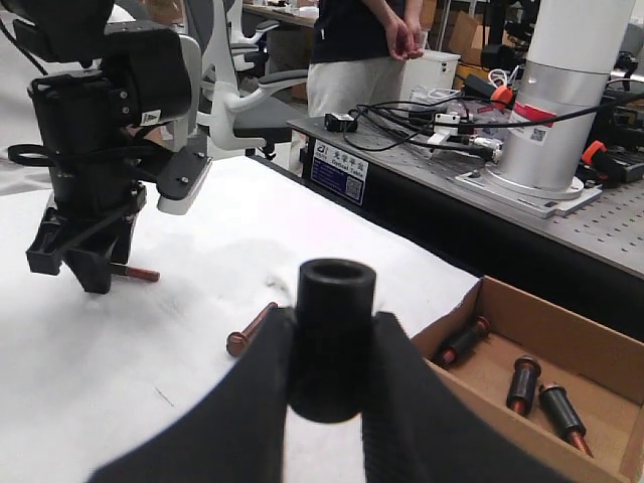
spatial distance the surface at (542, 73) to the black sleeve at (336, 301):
555mm
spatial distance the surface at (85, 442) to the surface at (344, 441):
162mm
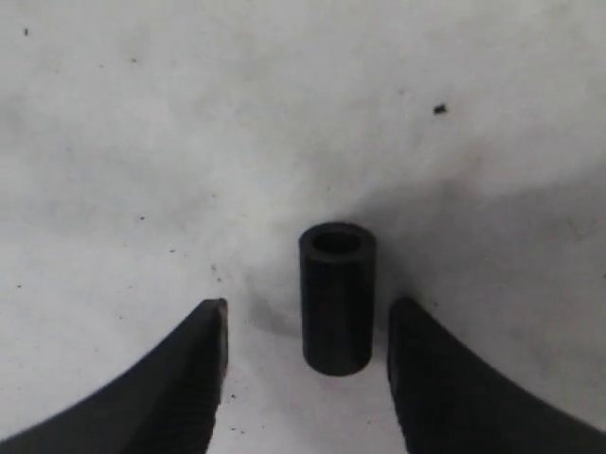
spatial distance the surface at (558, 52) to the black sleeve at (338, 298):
62mm
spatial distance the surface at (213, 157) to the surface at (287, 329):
52mm
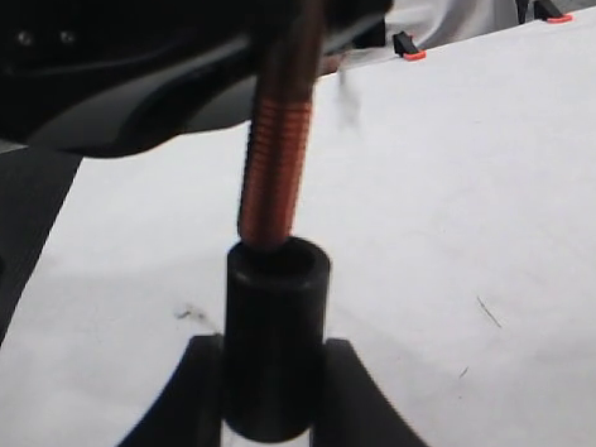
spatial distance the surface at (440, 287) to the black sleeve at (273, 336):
215mm
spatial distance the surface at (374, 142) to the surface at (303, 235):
127mm
